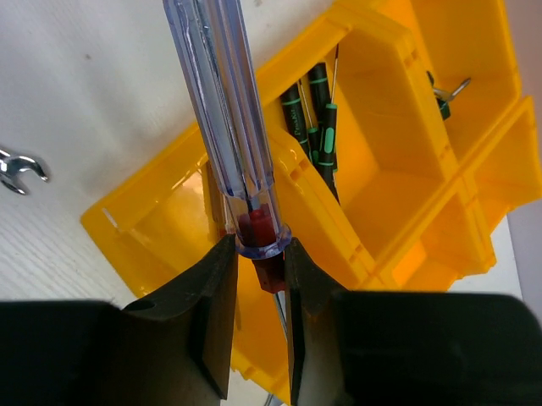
> Is the screwdriver near (224, 118) set back farther from the camera than the green drivers near (313, 127)? Format: JSON
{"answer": false}
> How far from the camera would you say pixel (280, 15) is, in cm? Format: JSON
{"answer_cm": 25.7}
> please estimate depth for pixel (423, 26)
(in cm) Format: JSON
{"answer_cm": 32.5}
> Depth estimate for pixel (521, 171), please. (in cm) Format: JSON
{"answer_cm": 37.3}
> nearer the camera? pixel (173, 167) or pixel (129, 298)
Format: JSON
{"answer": "pixel (173, 167)"}
